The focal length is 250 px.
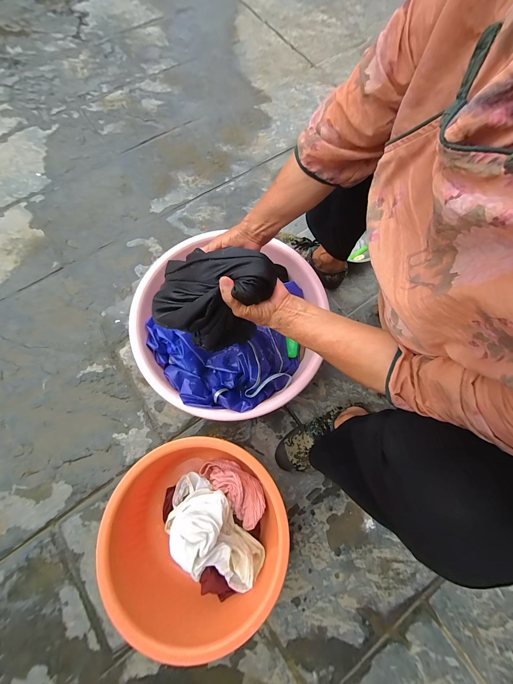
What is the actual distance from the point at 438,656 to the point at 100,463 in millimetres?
872

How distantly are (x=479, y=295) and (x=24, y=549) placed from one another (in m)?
0.93

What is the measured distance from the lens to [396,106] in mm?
252

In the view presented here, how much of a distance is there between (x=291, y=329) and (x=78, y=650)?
80.2 centimetres

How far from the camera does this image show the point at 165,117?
0.94 meters

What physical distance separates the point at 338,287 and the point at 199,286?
0.52 metres

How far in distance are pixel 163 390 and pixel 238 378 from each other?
0.521ft

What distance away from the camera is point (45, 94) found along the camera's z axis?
0.98 m

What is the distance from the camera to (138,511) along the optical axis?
0.54 meters

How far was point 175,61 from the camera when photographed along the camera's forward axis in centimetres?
104.0

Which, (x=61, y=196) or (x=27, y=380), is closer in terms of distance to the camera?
(x=27, y=380)

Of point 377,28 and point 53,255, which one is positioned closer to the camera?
point 53,255

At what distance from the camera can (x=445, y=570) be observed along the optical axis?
0.682 feet

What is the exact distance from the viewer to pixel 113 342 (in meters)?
0.69

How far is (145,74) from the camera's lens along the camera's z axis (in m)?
1.02

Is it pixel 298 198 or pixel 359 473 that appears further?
pixel 298 198

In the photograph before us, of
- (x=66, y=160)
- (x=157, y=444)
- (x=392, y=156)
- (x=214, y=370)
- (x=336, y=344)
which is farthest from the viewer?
(x=66, y=160)

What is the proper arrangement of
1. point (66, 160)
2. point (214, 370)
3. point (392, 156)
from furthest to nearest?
point (66, 160) → point (214, 370) → point (392, 156)

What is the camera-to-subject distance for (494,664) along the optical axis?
53.3 cm

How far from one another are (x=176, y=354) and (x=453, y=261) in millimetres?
488

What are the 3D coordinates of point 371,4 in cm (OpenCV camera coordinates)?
(54.5, -160.4, 117.8)

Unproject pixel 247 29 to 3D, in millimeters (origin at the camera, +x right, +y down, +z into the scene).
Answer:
(-42, -1405, 1116)

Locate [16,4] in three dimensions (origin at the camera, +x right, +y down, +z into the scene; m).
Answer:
(-1.133, -1.592, 1.169)
